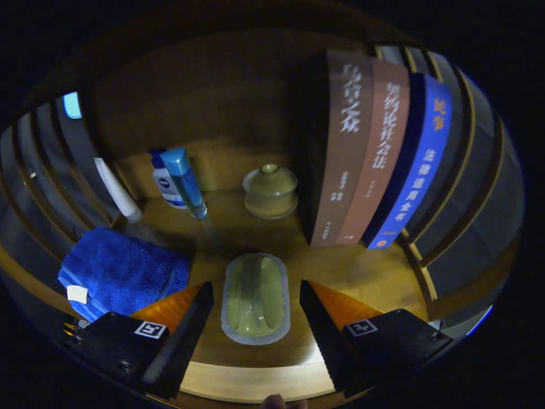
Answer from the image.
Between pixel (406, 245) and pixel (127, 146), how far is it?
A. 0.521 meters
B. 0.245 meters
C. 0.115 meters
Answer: A
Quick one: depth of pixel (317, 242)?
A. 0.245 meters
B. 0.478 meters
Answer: A
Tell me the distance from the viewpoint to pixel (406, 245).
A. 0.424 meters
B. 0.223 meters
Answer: B
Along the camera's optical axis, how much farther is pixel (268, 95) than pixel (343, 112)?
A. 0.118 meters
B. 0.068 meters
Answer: A
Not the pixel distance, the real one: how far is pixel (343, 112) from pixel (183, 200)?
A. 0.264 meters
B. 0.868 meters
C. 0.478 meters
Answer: A
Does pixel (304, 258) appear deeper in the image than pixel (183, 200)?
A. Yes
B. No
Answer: B
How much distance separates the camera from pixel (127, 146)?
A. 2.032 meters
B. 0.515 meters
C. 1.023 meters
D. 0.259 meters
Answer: D
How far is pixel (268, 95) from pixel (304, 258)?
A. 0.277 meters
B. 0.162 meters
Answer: A
